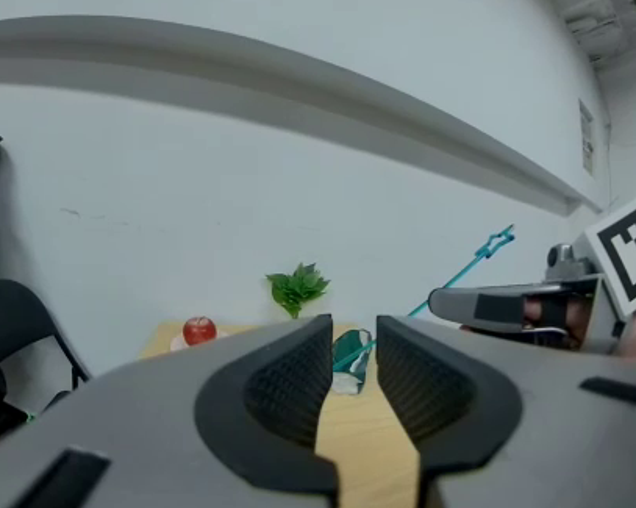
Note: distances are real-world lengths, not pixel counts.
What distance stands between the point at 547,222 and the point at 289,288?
1671mm

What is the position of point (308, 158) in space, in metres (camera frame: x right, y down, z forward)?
(-0.034, -0.286, 0.675)

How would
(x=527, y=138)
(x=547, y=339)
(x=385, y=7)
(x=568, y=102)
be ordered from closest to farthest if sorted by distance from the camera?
1. (x=547, y=339)
2. (x=385, y=7)
3. (x=527, y=138)
4. (x=568, y=102)

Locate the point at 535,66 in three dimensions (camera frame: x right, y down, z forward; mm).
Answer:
(1162, -966, 673)

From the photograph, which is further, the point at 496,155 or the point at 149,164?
the point at 496,155

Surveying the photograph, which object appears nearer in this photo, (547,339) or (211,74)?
(547,339)

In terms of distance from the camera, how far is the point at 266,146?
0.64 meters

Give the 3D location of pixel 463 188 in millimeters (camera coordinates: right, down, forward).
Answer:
(618, -262, 855)

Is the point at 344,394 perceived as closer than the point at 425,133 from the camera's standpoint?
Yes

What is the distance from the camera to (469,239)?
0.92 meters

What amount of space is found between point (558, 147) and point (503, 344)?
5.259 ft

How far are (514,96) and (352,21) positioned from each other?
2.685ft

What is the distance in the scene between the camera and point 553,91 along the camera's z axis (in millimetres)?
749

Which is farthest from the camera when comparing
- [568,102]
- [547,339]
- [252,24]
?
[568,102]

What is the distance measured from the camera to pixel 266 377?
0.262 feet

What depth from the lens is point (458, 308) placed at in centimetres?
16.8

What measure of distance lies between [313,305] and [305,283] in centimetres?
9.8

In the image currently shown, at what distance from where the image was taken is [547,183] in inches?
39.28

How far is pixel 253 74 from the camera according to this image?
57.2 centimetres

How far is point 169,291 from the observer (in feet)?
2.19

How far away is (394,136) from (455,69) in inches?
13.28

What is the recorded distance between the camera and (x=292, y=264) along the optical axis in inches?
29.13

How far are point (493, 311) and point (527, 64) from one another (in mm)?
1442
